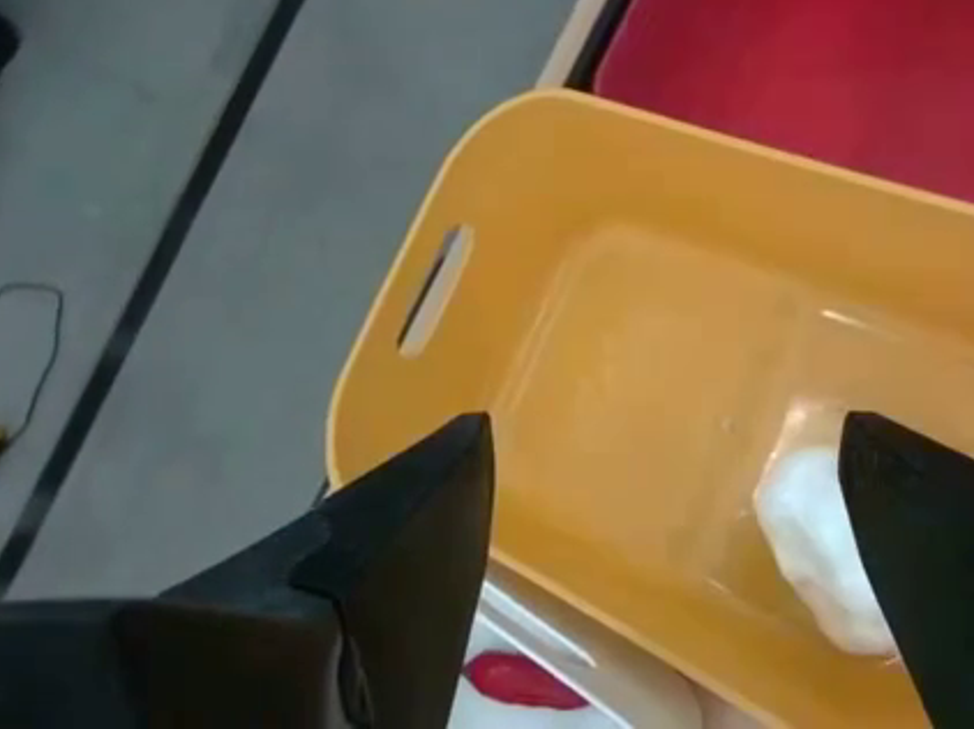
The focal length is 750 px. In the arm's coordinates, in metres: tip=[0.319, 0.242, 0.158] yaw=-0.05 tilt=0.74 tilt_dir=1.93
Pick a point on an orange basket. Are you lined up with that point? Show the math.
Orange basket: pixel (543, 337)
Where the gripper would land if lowered straight down: (775, 507)
Offset right in the image ≈ -0.090 m
Offset up in the image ≈ 0.070 m
Image right, in the arm's axes = (cos(yaw), sin(yaw)) = (cos(-0.05), sin(-0.05)) = (0.999, -0.050)
Image up, in the arm's axes = (-sin(yaw), cos(yaw)) = (0.050, 0.999)
Move = offset right · image right + offset up · image up = -0.090 · (0.999, -0.050) + 0.070 · (0.050, 0.999) = (-0.086, 0.074) m
Goal = tip + move = (0.319, 0.242) + (-0.086, 0.074) = (0.233, 0.316) m
Length of the move = √((-0.086)² + 0.074²) = 0.113 m
Lined up (within 0.02 m)? 0.113 ≥ 0.02, so no
